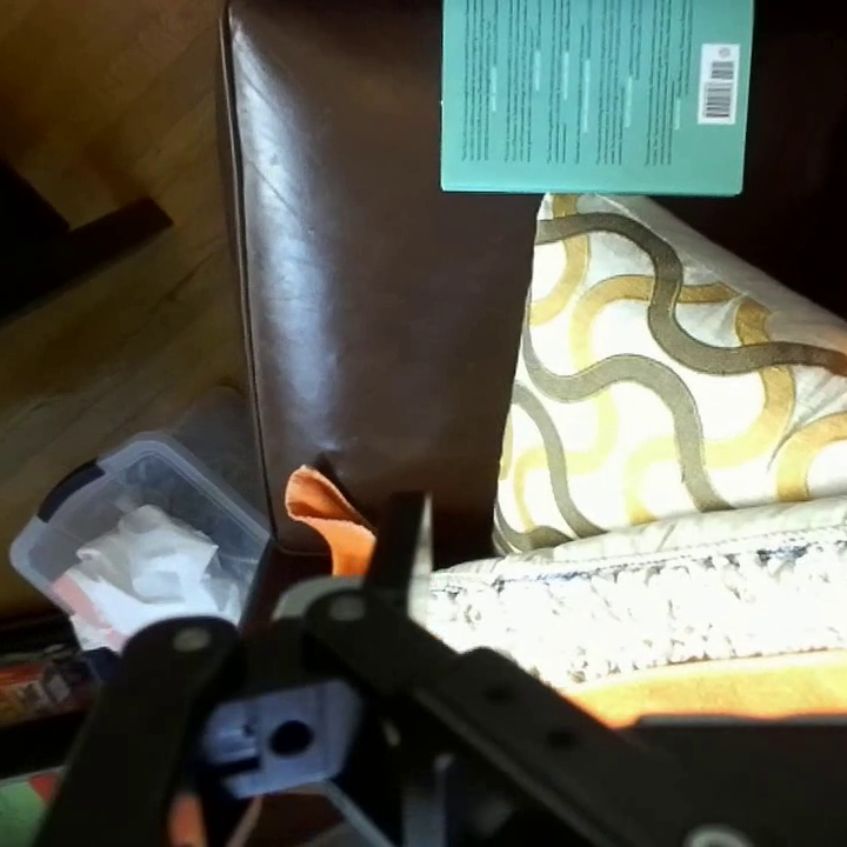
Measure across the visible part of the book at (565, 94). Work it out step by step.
Real size: about 23.4 cm
Opposite edges: (442, 93), (748, 97)
Size in the image = sqrt((748 - 442)^2 + (97 - 93)^2) = 306 px
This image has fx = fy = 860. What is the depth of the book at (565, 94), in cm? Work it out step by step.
Depth = focal length * real size / size in the image = 860 * 23.4 / 306 = 65.8 cm
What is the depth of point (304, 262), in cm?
75.6
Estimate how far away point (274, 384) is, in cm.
82.6
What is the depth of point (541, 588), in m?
0.594
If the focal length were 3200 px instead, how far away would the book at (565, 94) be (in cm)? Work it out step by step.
Depth = focal length * real size / size in the image = 3200 * 23.4 / 306 = 244.7 cm
